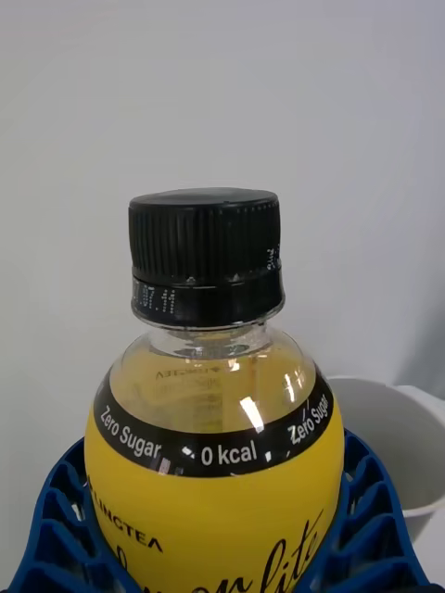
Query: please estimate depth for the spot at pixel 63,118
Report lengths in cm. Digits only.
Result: 25.6
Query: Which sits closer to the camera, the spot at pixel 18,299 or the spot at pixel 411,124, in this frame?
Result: spot at pixel 18,299
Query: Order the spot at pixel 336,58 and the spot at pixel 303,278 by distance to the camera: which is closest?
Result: spot at pixel 336,58
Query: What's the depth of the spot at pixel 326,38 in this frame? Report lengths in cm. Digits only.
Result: 33.9
